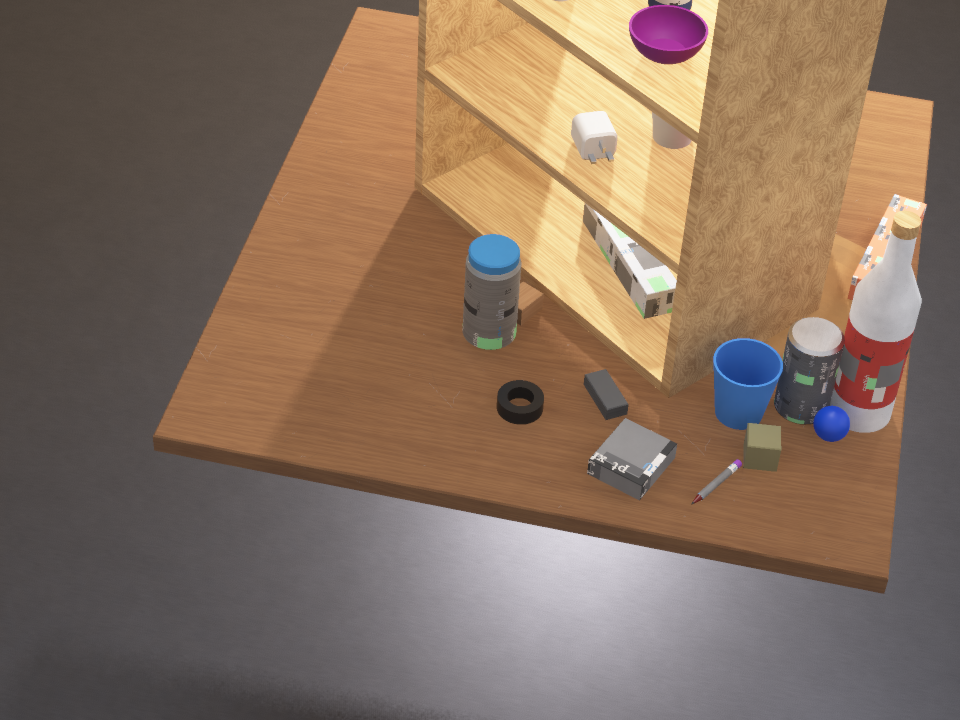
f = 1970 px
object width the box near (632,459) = 0.08 meters.
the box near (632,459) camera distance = 2.27 meters.
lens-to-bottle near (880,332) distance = 2.24 meters.
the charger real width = 0.05 meters.
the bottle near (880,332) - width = 0.07 meters.
